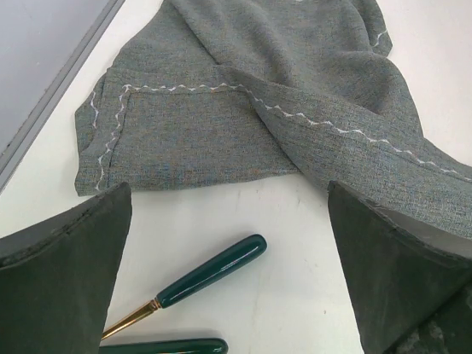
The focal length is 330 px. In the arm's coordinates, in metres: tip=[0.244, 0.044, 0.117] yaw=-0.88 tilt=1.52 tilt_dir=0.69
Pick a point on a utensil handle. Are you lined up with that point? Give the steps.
Utensil handle: at (210, 273)
Spot straight below the gripper: (233, 262)
Offset right in the image ≈ -0.015 m
Offset up in the image ≈ -0.007 m
Image right, in the arm's axes = (cos(yaw), sin(yaw)) = (cos(-0.88), sin(-0.88)) = (0.637, -0.771)
Image up, in the arm's axes = (-sin(yaw), cos(yaw)) = (0.771, 0.637)
Move = offset right · image right + offset up · image up = -0.015 · (0.637, -0.771) + (-0.007) · (0.771, 0.637) = (-0.015, 0.007) m
Goal = tip + move = (0.244, 0.044) + (-0.015, 0.007) = (0.229, 0.051) m
Distance to move = √((-0.015)² + 0.007²) = 0.017 m
Lined up (within 0.02 m)? 0.017 < 0.02, so yes
